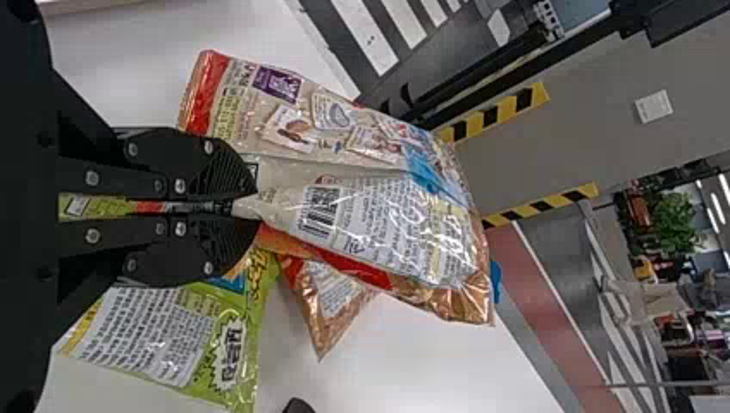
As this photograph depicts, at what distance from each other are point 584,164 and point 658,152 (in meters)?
0.321

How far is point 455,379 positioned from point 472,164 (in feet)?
5.938

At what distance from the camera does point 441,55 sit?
340.7cm

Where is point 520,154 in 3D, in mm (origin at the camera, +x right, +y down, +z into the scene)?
(841, -286, 2093)

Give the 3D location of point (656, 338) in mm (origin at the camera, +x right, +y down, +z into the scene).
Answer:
(6351, 2967, 8230)

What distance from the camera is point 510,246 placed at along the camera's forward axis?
307.6 cm

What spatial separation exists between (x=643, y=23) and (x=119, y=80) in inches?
48.64

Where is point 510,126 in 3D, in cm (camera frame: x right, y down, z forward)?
(76.4, -43.0, 204.1)

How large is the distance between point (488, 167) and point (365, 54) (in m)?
1.005

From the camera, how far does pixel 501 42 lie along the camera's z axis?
243.19 inches

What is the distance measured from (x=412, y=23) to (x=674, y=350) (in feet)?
31.787

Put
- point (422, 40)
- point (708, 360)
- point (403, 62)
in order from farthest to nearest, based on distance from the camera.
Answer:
point (708, 360), point (422, 40), point (403, 62)

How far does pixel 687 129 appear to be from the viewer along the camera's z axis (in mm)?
1729

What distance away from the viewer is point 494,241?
2.844 meters

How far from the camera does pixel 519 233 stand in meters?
3.289

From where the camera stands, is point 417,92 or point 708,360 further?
point 708,360

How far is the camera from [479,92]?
4.129ft

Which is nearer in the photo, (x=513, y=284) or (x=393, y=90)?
(x=393, y=90)

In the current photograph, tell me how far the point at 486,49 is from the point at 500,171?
350.4cm

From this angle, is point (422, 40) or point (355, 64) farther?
point (422, 40)

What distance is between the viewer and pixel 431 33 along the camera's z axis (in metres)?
3.387

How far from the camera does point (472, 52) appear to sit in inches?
171.06

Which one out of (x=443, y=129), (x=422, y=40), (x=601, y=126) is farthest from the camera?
(x=422, y=40)
